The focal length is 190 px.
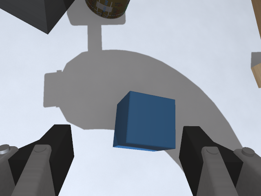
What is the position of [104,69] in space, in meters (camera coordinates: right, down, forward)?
(-0.029, -0.032, 0.213)

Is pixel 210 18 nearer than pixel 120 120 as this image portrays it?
No

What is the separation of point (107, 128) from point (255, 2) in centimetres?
180.4

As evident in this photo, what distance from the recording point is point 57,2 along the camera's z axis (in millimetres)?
186

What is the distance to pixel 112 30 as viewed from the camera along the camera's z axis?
23.2 cm

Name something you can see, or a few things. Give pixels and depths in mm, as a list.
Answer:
- cube (145, 123): 160 mm

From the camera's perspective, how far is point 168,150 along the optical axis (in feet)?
0.683

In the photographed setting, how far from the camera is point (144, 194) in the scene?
0.610 ft

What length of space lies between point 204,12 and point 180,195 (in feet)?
0.867

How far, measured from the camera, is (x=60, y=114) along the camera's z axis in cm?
18.4

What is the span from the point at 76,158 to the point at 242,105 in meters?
0.227

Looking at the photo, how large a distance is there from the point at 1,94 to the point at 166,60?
7.24 inches

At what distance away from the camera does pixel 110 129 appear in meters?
0.195

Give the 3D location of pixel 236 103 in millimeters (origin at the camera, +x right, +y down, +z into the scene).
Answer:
(145, 7, 262)

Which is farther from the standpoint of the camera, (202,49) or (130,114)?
(202,49)

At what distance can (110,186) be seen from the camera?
17.8 cm

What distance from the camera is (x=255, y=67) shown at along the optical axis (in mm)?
287

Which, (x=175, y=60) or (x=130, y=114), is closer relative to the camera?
(x=130, y=114)
